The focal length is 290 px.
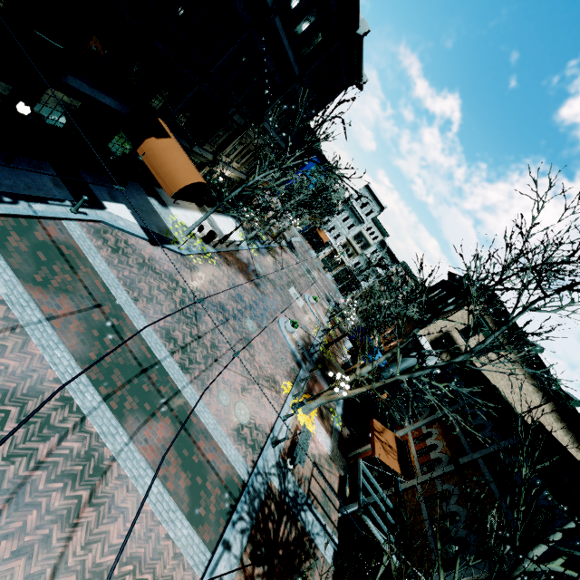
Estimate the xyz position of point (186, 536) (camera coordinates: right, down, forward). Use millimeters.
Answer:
(-2860, 6781, 7992)

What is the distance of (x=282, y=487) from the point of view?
11.9m

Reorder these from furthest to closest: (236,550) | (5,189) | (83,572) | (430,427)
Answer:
(430,427), (5,189), (236,550), (83,572)

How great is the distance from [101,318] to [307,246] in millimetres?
42635

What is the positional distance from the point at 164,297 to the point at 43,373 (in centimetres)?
579

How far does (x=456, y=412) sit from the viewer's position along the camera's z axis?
1595 centimetres

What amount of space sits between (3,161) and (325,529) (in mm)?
18818

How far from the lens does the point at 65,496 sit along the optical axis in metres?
6.43

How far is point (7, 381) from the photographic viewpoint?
674 centimetres

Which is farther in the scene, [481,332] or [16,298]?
[481,332]

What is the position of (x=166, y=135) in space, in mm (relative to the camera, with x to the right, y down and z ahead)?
(-5099, -6369, 11953)

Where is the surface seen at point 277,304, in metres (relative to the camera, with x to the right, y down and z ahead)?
(-1.00, 1.15, 23.64)

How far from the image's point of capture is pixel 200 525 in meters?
8.48

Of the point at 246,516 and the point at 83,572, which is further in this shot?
the point at 246,516

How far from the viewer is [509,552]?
4.87 meters

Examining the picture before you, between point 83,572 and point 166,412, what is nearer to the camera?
point 83,572

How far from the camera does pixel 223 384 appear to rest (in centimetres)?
1275

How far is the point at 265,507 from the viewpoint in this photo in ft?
34.9

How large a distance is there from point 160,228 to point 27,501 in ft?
40.5

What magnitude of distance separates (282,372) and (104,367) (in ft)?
34.9

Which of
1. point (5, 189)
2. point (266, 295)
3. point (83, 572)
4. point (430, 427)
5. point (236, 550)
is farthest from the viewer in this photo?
point (266, 295)

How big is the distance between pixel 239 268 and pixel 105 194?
32.1 ft

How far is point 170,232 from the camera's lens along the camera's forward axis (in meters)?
16.2
